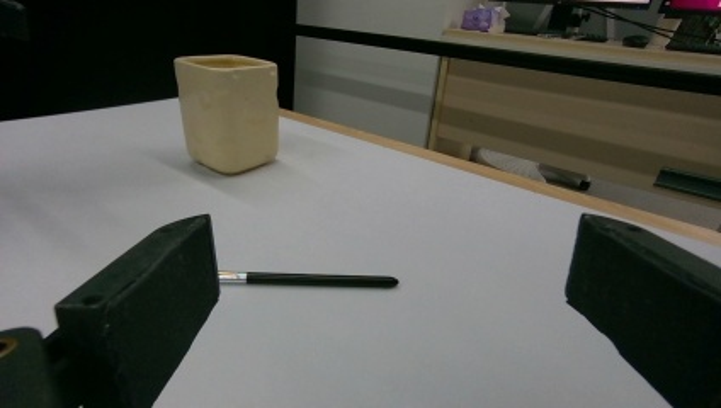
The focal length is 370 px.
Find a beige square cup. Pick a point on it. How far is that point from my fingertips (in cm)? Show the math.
Where the fingertips would meet: pixel (388, 225), depth ≈ 11.2 cm
Beige square cup: pixel (227, 82), depth ≈ 34.2 cm
Ahead = object depth − fingertip depth = 34.2 − 11.2 = 23.0 cm
Right of the fingertips ≈ -13.2 cm
Down from the fingertips ≈ -11.9 cm
Straight-line distance = √(ahead² + right² + down²) = √(23.0² + (-13.2)² + (-11.9)²) = 29.1 cm
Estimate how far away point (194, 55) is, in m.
1.150
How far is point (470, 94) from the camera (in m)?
1.455
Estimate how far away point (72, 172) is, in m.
0.371
